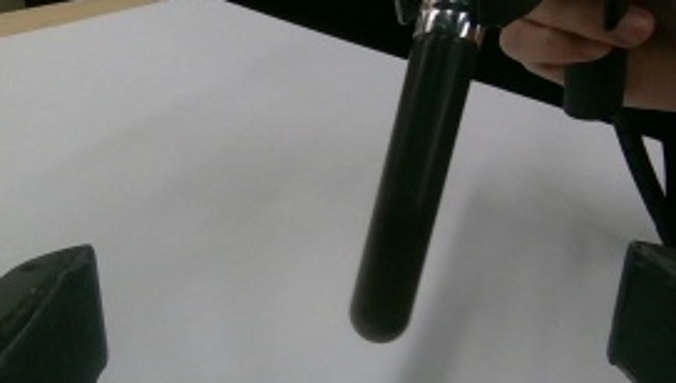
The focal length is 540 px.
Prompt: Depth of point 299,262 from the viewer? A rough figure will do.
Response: Estimated at 26 centimeters.

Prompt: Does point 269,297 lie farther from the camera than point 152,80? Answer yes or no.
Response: no

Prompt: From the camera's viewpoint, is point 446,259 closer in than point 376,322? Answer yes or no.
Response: no

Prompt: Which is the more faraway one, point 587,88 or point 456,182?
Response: The more distant is point 456,182.

